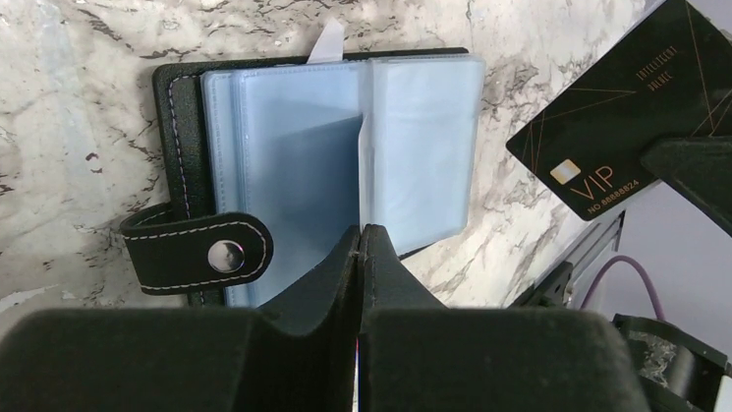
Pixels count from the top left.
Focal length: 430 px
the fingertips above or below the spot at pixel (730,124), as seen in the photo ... Below
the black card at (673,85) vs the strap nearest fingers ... The strap
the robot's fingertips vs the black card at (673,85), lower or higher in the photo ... Lower
